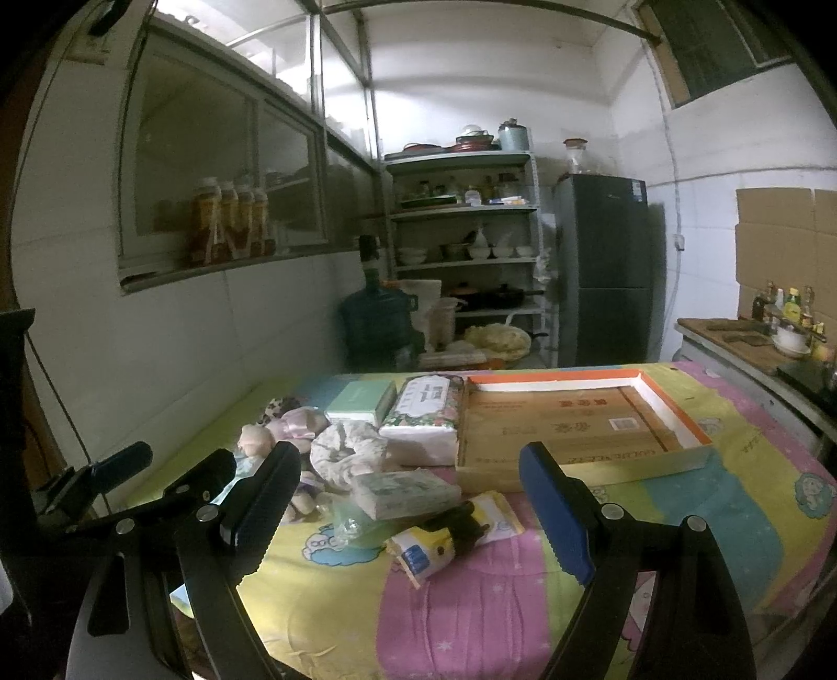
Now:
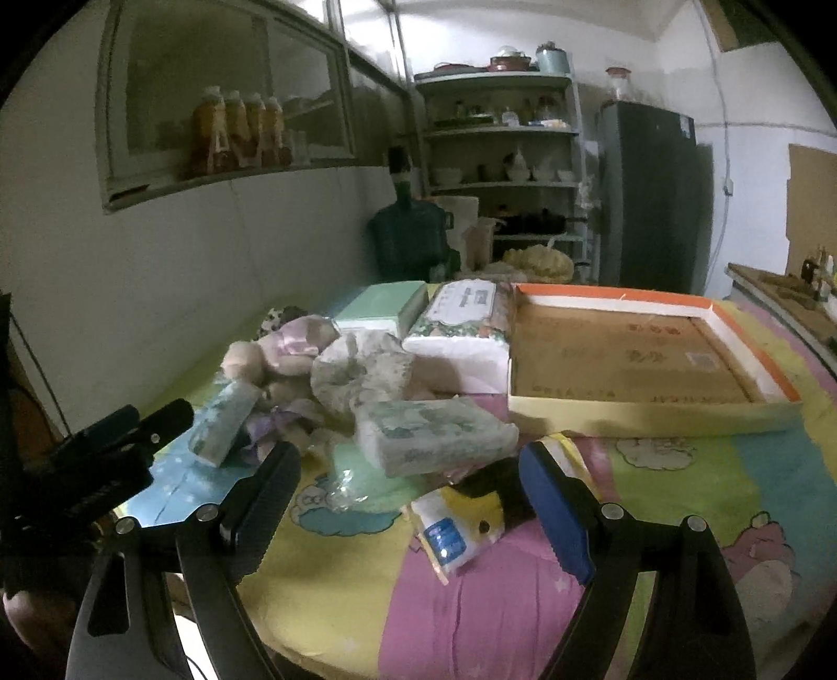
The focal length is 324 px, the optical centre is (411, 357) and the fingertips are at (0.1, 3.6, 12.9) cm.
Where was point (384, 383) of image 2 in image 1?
[368, 461]
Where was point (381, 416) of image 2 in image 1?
[368, 482]
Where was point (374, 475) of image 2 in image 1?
[365, 520]
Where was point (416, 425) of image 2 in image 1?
[391, 487]
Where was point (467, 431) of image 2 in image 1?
[425, 490]
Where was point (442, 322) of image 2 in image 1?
[407, 414]
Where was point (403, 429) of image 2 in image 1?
[384, 490]
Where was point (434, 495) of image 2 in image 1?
[406, 532]
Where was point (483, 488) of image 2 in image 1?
[438, 525]
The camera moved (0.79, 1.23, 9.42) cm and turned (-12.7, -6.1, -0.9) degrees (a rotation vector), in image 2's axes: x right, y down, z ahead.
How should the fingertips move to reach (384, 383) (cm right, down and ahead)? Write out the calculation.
Match in image 1: (368, 461)
Lens distortion: too large to triangulate
Depth ~ 20.6 cm
Right of the camera = (x - centre x) * depth / focal length = (384 - 411) * 20.6 / 324 = -1.7 cm
Down from the camera = (y - centre y) * depth / focal length = (383 - 357) * 20.6 / 324 = 1.7 cm
From the fingertips = (right, down, depth) - fingertips = (-1.7, 1.7, 20.6) - (0.1, 3.6, 12.9) = (-1.8, -1.9, 7.7) cm
Is that point where the fingertips would close? no
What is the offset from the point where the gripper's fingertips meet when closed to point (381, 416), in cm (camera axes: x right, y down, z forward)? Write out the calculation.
Match in image 1: (368, 482)
Lens distortion: too large to triangulate
Depth ~ 16.6 cm
Right of the camera = (x - centre x) * depth / focal length = (381 - 411) * 16.6 / 324 = -1.5 cm
Down from the camera = (y - centre y) * depth / focal length = (416 - 357) * 16.6 / 324 = 3.0 cm
From the fingertips = (right, down, depth) - fingertips = (-1.5, 3.0, 16.6) - (0.1, 3.6, 12.9) = (-1.6, -0.6, 3.7) cm
Is that point where the fingertips would close? no
